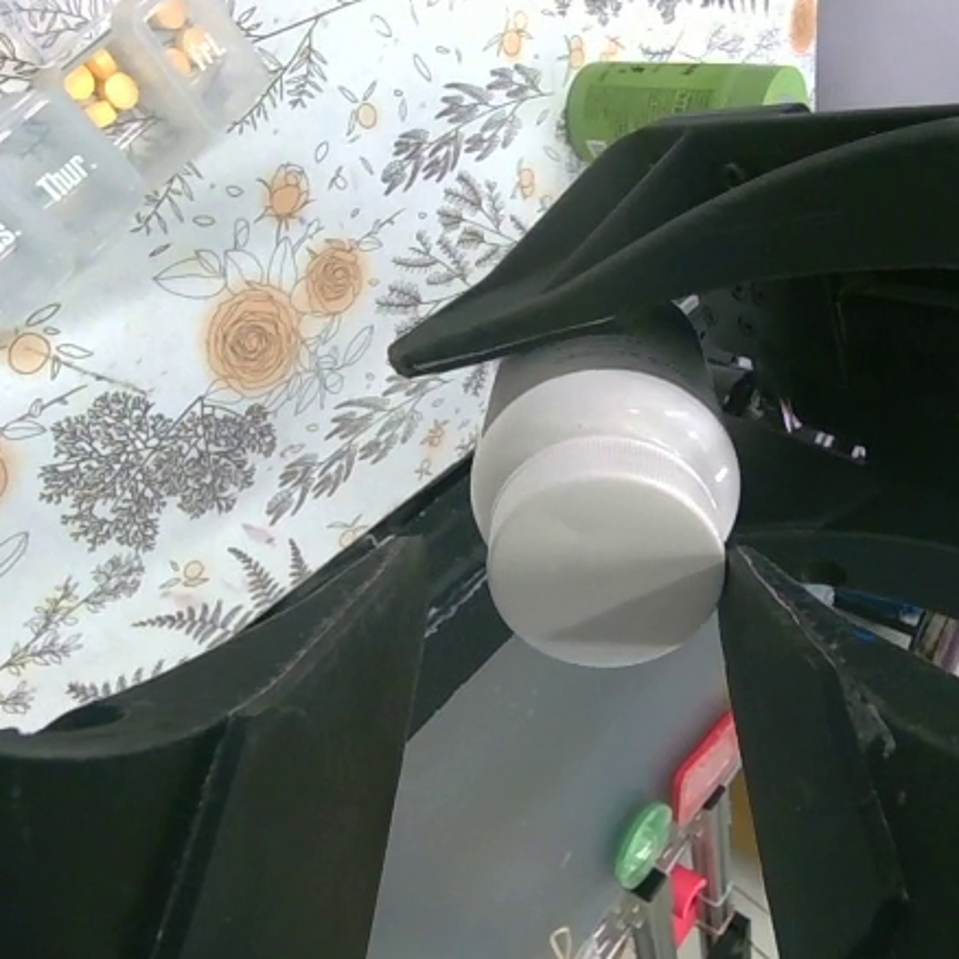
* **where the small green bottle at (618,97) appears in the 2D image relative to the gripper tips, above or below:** above
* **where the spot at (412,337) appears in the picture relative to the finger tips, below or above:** above
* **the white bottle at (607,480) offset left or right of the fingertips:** 0.2 in to the right
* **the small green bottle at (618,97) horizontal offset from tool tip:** 0.7 in to the right
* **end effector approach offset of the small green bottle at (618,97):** 12.1 in
